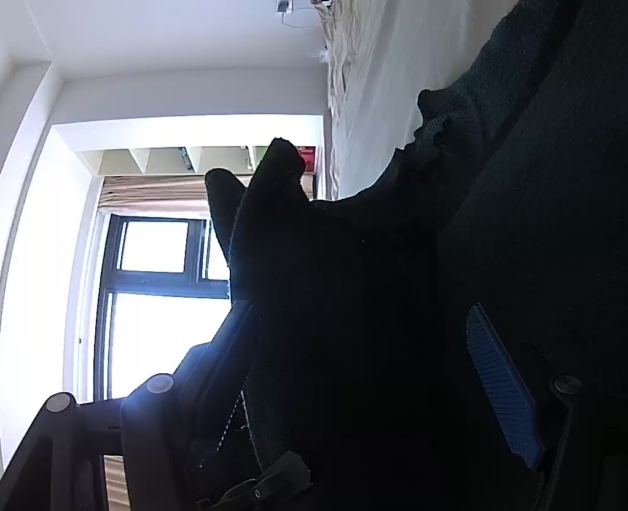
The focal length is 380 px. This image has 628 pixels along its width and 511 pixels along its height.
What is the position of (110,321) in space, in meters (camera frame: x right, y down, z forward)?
(-1.699, 0.583, 2.815)

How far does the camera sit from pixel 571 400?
0.063 metres

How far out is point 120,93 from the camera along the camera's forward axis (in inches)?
86.25

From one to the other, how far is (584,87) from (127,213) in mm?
3265

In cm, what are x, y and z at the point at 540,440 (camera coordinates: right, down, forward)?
(4.3, 3.9, 5.9)

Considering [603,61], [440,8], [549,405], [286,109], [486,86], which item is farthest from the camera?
[286,109]

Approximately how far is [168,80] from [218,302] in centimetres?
168.9

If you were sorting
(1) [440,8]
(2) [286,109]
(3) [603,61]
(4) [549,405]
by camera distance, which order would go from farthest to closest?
(2) [286,109] → (1) [440,8] → (3) [603,61] → (4) [549,405]

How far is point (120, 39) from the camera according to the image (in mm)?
1921

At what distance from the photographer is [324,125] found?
2121 mm

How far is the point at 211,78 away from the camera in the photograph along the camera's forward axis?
7.358 feet

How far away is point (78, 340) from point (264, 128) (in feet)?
6.894

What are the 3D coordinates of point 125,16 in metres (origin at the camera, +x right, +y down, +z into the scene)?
(-1.210, -1.369, 1.765)

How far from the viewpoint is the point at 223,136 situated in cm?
240.0

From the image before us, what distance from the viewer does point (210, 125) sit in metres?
2.269

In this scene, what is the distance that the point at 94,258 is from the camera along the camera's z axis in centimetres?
279.1

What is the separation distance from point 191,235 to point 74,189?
1062mm

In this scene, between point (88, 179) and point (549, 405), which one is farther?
point (88, 179)

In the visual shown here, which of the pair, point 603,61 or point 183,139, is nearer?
point 603,61

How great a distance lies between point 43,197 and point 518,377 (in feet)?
9.396

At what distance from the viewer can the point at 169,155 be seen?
9.348 ft

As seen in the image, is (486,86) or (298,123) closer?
(486,86)

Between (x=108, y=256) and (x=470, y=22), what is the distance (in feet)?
10.800
